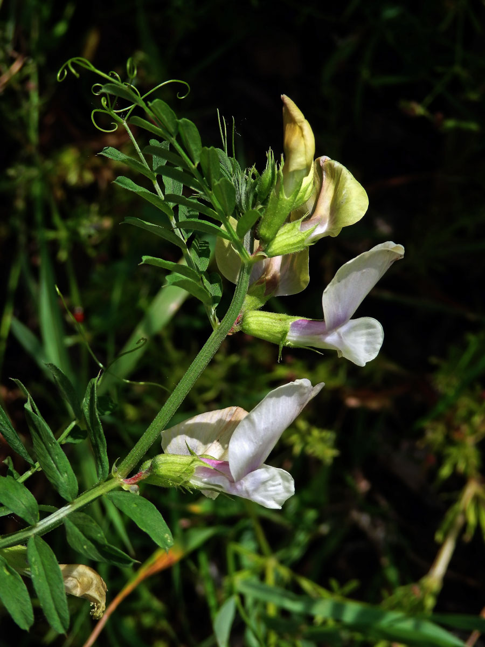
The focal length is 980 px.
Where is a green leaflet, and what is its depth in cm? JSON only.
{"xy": [49, 453], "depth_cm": 13.6}
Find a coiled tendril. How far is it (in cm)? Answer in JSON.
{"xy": [112, 90], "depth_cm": 12.5}
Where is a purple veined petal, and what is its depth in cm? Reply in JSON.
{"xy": [267, 426], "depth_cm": 13.0}
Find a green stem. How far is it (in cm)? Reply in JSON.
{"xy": [188, 378], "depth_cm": 13.2}
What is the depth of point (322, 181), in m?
0.142
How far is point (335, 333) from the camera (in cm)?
13.8
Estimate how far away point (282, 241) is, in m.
0.134
